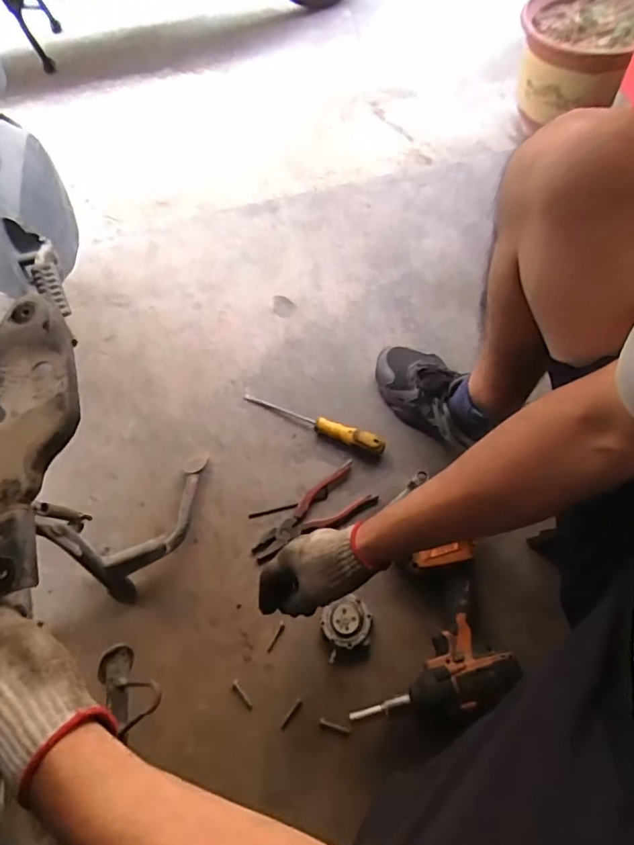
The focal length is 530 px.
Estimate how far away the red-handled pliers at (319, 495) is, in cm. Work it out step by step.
Edges: (251, 554), (378, 496)
Actual size across the line of sight ~ 20.2 cm
Apparent size = sqrt((378 - 251)**2 + (554 - 496)**2) = 140 px
Distance from the camera = focal length * actual size / apparent size = 530 * 20.2 / 140 = 76.5 cm
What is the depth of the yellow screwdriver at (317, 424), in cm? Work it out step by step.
Edges: (243, 397), (386, 447)
Actual size across the line of sight ~ 23.6 cm
Apparent size = sqrt((386 - 243)**2 + (447 - 397)**2) = 151 px
Distance from the camera = focal length * actual size / apparent size = 530 * 23.6 / 151 = 82.8 cm
